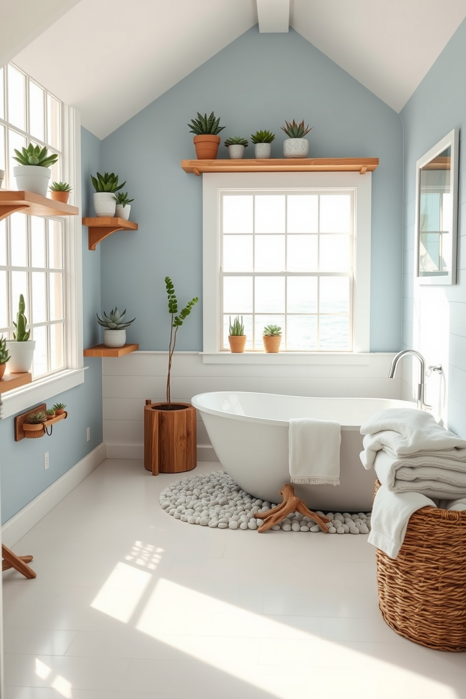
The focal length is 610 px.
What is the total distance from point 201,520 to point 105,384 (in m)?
1.74

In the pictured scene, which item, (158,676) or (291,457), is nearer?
(158,676)

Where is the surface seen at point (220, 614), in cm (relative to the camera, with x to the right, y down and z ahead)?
(-5, 112, 257)

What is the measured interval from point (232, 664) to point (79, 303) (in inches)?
108

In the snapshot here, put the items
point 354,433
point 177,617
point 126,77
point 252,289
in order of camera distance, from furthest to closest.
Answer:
point 252,289, point 126,77, point 354,433, point 177,617

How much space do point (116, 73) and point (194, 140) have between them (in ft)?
2.61

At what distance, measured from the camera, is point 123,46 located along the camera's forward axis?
3758 mm

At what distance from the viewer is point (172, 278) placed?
4863 millimetres

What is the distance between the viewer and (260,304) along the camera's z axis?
489cm

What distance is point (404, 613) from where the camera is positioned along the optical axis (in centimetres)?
241

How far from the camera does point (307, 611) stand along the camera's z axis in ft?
8.55

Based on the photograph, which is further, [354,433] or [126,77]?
[126,77]

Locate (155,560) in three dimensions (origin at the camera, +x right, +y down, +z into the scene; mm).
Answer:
(-392, 1072, 3098)

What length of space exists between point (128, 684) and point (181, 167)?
11.9 feet

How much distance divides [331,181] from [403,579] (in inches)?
124

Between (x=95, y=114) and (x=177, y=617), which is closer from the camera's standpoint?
(x=177, y=617)

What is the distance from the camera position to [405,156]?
14.9ft

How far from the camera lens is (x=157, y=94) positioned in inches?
185

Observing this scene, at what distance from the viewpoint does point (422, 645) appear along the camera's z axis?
2.36 m

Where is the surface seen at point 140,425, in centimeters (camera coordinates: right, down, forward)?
(-75, 62, 496)

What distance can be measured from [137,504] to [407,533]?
2.04 meters

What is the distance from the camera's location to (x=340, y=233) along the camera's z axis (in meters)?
4.78

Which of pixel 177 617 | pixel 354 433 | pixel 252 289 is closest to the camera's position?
pixel 177 617
